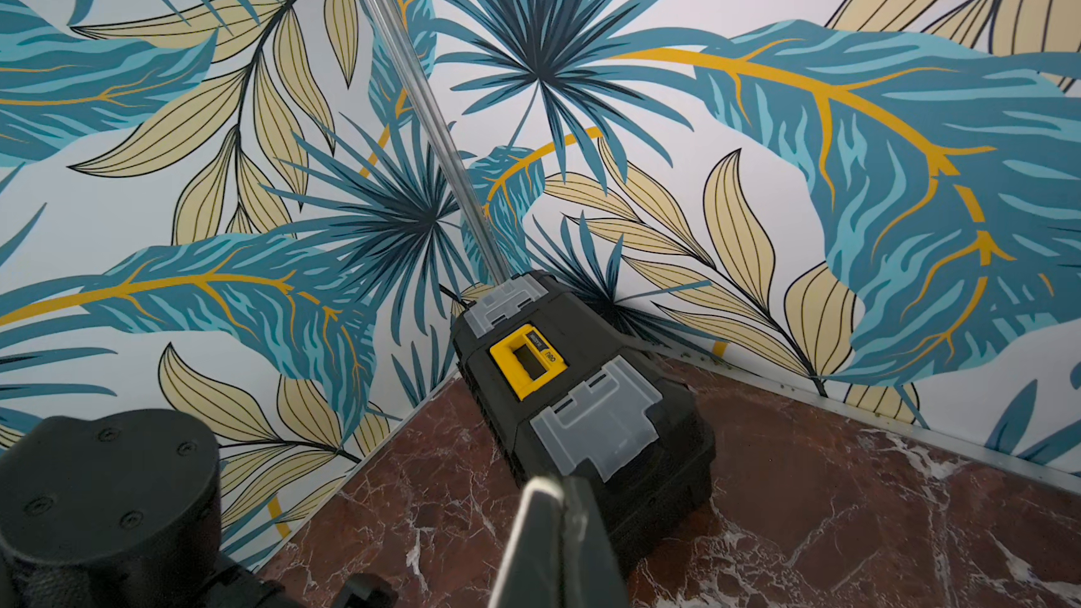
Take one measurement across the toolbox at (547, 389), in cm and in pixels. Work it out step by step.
Real span ≈ 41.6 cm
Edges: (460, 315), (691, 510)
Apparent span = √((691 − 460)² + (510 − 315)²) = 302 px
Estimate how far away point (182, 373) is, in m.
0.613
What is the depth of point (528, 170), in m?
0.759
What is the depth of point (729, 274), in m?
0.602
